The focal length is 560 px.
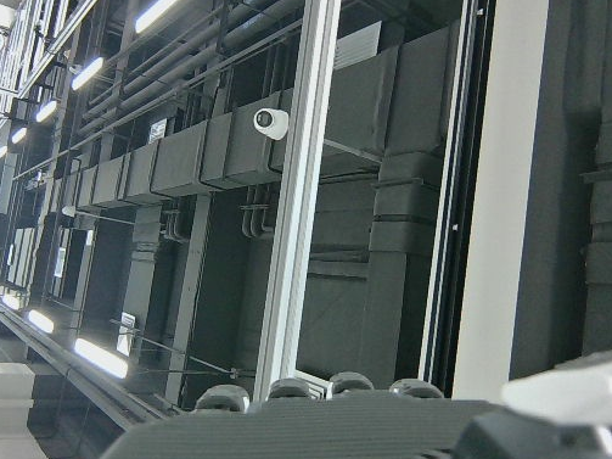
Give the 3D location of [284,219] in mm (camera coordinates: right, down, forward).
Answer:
(-37, -16, 948)

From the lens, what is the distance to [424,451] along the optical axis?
3.70 inches

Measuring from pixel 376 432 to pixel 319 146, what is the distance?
2.957 ft

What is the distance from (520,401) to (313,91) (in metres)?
0.942

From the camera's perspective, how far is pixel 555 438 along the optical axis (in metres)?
0.074

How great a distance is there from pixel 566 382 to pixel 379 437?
3.3 centimetres

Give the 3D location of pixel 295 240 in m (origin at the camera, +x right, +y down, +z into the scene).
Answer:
(-0.018, 0.018, 0.940)

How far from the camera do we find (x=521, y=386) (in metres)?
0.085

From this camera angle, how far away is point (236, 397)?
149 millimetres

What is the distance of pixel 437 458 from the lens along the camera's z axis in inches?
3.55

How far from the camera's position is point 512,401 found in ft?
0.272

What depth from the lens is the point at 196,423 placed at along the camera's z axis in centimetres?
10.3

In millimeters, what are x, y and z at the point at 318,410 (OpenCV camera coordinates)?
(2, 36, 110)

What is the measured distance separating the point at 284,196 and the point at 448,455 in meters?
0.875

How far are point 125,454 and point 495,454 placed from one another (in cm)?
6.0

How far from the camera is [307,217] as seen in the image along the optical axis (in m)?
0.950

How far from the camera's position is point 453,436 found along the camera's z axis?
0.099m
